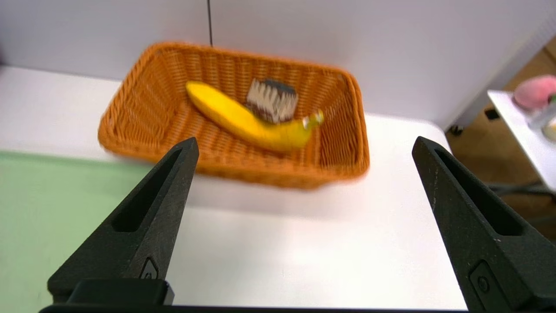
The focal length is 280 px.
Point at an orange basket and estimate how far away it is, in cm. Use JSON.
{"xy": [151, 118], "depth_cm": 37.1}
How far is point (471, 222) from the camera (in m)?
0.085
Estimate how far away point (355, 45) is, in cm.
39.3
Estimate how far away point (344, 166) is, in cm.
33.6
